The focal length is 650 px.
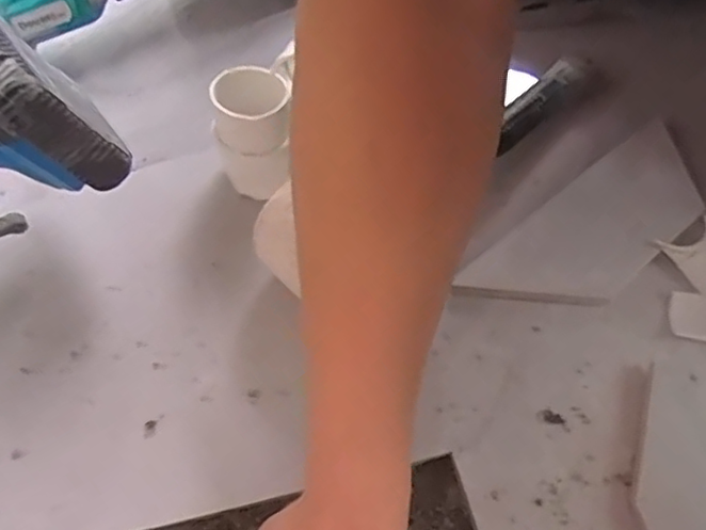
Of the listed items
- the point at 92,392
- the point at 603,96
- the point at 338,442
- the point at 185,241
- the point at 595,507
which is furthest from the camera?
the point at 603,96

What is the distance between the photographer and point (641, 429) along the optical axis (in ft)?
1.234

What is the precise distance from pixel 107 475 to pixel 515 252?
28.6cm

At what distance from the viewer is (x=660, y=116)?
47.6 centimetres

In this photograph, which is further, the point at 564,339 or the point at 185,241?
the point at 185,241

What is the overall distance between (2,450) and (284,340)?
0.180 metres

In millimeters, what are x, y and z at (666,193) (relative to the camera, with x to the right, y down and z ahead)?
(210, -47, 445)

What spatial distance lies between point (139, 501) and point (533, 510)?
222mm

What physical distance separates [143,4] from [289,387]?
377mm

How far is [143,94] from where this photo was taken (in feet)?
1.686

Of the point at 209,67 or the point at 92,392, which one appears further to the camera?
the point at 209,67

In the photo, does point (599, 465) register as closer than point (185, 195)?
Yes

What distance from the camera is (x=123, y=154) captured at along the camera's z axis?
0.383 meters

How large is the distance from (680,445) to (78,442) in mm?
353

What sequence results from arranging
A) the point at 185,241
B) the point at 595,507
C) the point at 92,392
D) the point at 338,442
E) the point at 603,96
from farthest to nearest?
the point at 603,96, the point at 185,241, the point at 92,392, the point at 595,507, the point at 338,442

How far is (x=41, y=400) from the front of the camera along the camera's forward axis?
0.394 metres

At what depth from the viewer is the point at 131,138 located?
1.629ft

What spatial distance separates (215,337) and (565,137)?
0.955 ft

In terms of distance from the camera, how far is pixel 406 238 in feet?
0.846

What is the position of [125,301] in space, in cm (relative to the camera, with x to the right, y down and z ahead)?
(-15.1, 2.4, 42.6)

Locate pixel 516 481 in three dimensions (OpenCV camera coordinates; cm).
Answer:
(9.2, 12.2, 36.3)

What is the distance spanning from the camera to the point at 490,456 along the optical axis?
0.369 m

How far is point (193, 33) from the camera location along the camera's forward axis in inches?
21.75
